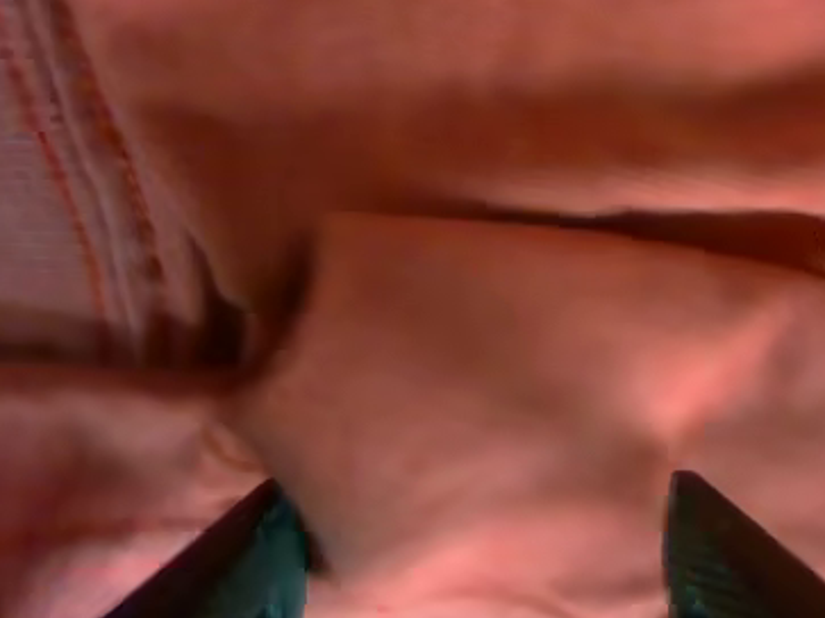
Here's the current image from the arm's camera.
* **claw alignment to the shirt seen at x=669, y=180:** Right by 2.5 cm / up by 3.7 cm
* **TCP approach distance the shirt seen at x=669, y=180:** 2.3 cm
